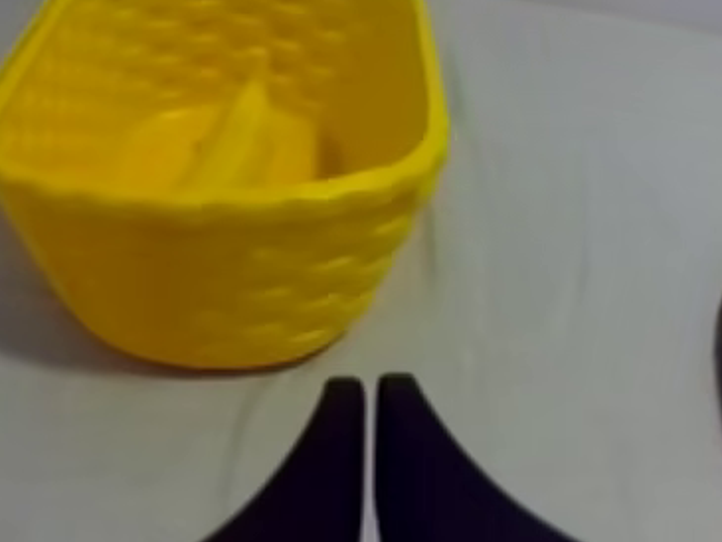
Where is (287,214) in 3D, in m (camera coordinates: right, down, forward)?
(-0.026, -0.020, 0.267)

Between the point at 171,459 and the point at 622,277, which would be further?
the point at 622,277

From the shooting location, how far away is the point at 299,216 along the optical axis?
27.0 centimetres

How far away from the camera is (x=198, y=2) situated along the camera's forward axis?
42.8 centimetres

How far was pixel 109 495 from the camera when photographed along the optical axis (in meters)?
0.300

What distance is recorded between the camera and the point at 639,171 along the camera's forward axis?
498mm

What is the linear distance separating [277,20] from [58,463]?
0.925 feet

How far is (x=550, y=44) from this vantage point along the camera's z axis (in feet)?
1.998

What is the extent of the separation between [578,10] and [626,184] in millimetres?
254

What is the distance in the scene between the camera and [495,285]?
41.1 centimetres

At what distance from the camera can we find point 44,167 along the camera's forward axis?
1.124 ft

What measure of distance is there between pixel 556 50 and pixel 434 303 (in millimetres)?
312

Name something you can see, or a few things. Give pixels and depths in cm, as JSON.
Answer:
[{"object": "banana", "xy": [226, 143], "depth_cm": 44.8}, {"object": "yellow basket", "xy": [232, 273], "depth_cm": 28.6}]

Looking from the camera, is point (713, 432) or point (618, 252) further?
point (618, 252)

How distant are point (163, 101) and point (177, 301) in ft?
0.665

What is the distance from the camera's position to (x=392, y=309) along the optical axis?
39.3 cm

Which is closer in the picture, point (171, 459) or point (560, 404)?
point (171, 459)

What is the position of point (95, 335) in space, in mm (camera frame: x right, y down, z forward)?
(-132, 32, 364)
